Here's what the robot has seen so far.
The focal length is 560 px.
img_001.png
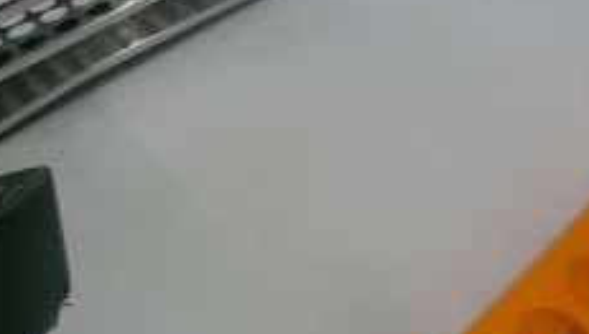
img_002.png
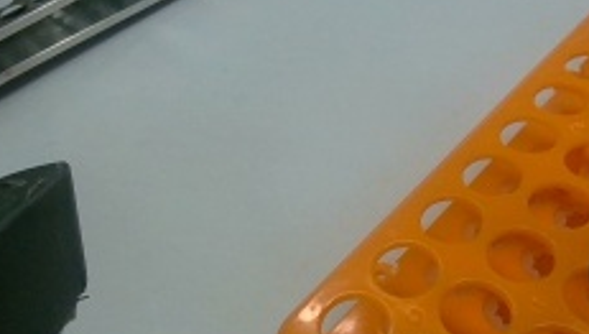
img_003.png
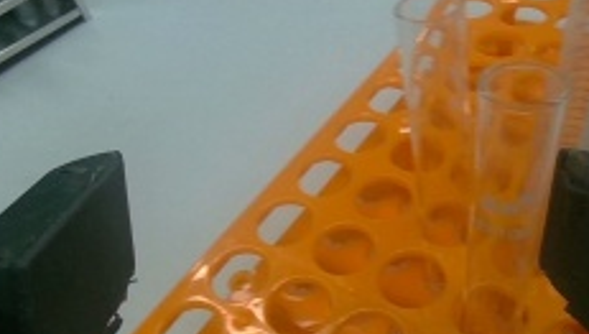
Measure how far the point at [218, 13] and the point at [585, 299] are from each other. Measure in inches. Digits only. 13.8
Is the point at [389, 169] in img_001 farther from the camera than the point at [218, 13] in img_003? No.
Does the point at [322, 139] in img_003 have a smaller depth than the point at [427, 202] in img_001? Yes.
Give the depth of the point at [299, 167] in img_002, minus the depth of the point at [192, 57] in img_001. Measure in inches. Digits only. -4.4
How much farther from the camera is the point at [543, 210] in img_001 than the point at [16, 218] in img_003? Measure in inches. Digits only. 5.9
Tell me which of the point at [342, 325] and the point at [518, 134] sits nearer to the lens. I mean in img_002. point at [342, 325]
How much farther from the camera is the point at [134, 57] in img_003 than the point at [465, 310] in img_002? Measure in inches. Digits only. 9.2
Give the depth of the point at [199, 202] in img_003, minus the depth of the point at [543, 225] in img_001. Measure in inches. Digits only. 1.6
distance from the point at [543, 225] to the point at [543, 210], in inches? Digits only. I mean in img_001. 0.3
